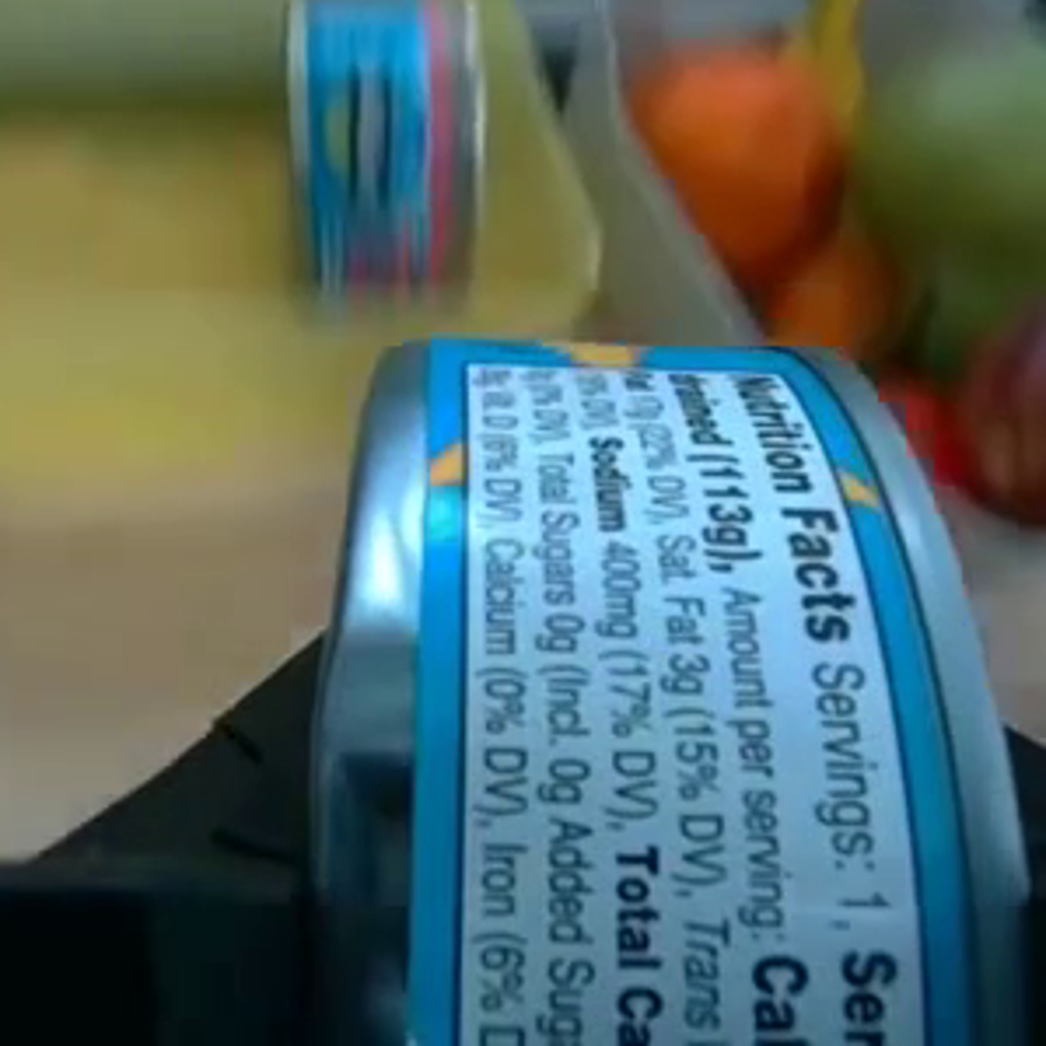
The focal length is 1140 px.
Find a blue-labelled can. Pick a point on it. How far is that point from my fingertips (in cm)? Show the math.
Where the fingertips would meet: pixel (573, 626), depth ≈ 11.0 cm
Blue-labelled can: pixel (673, 708), depth ≈ 6.2 cm
Forward = object depth − fingertip depth = 6.2 − 11.0 = -4.8 cm
Right of the fingertips ≈ 0.1 cm
Down from the fingertips ≈ -0.4 cm
Straight-line distance = √(forward² + right² + down²) = √((-4.8)² + 0.1² + (-0.4)²) = 4.8 cm
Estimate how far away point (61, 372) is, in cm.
25.1
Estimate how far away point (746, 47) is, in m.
0.329
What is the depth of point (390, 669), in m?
0.065
